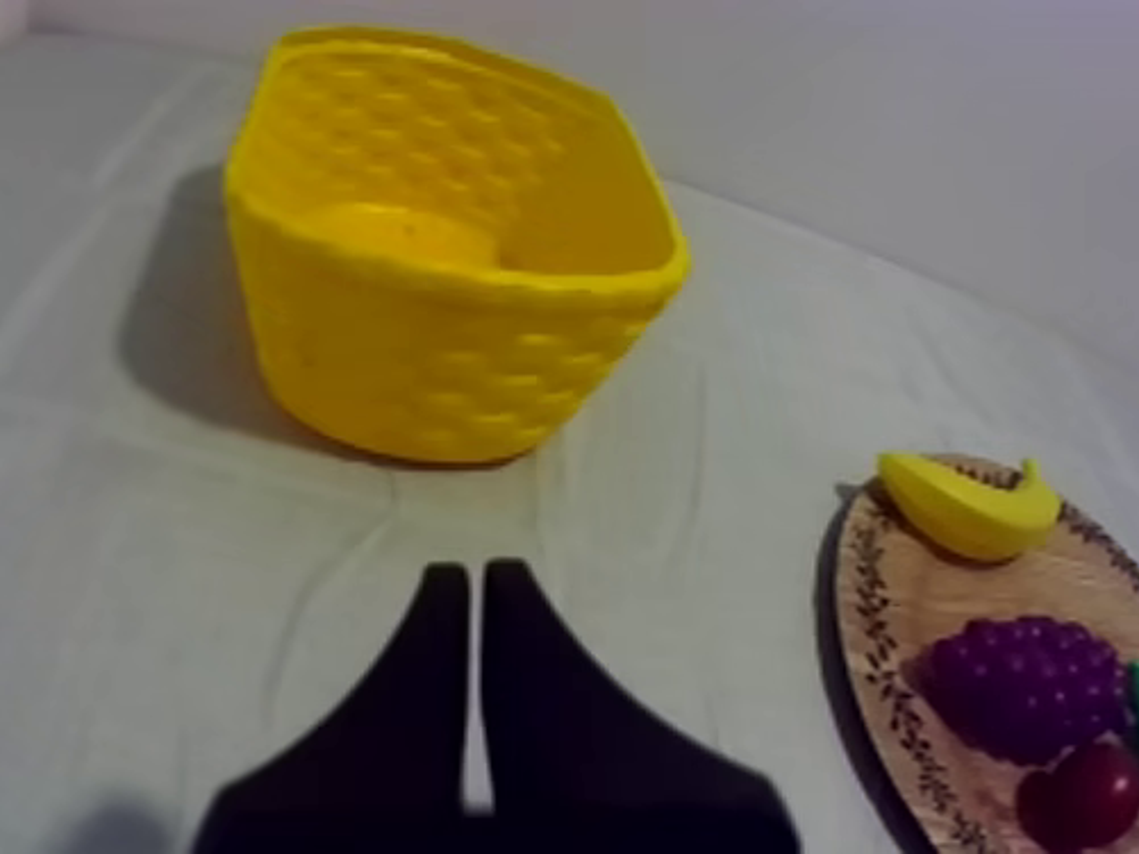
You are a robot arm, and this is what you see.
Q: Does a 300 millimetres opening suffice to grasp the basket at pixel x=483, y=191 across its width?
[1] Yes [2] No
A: 1
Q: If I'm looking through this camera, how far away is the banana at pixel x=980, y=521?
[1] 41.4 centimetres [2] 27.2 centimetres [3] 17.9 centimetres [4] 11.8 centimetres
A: 1
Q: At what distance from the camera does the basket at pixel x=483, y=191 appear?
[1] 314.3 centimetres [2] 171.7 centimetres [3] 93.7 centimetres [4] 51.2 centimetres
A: 4
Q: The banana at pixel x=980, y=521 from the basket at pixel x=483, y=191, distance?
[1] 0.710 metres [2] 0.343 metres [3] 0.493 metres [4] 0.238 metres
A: 2
